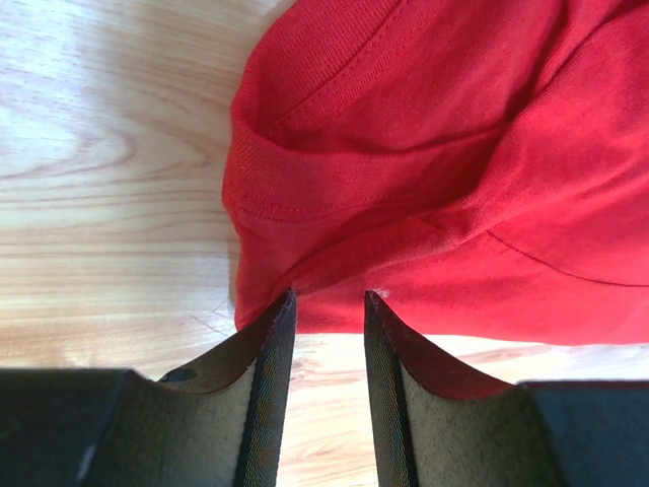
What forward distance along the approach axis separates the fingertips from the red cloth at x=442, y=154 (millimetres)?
25 mm.

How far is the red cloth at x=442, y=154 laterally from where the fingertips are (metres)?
Should be 0.037 m to the right.

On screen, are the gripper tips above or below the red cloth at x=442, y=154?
In the image, the gripper tips are below the red cloth at x=442, y=154.

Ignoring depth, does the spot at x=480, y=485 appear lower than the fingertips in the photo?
Yes.

